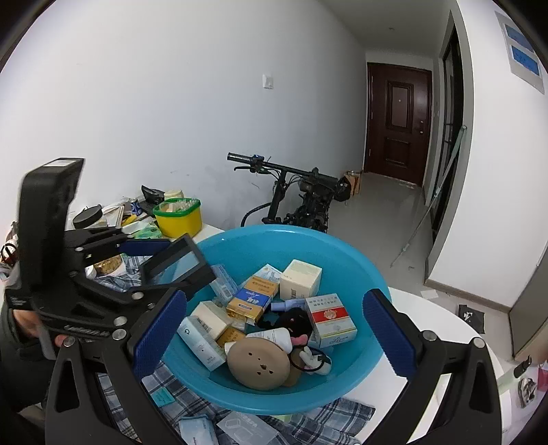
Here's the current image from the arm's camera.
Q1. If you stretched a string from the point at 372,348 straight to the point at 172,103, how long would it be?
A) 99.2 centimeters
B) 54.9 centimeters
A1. A

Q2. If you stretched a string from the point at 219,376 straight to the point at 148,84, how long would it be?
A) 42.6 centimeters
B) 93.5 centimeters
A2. B

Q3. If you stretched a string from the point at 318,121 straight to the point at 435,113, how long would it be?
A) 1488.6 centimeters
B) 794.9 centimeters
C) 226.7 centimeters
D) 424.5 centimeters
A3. C

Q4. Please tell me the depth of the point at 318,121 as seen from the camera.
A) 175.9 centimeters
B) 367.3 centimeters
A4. A

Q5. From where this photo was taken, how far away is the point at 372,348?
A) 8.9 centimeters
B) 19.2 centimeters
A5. B

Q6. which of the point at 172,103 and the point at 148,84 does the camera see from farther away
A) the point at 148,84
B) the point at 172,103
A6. B

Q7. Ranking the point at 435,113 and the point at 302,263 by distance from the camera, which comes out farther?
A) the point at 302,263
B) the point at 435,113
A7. B

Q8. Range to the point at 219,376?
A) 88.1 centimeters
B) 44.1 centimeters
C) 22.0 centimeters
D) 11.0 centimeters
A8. C

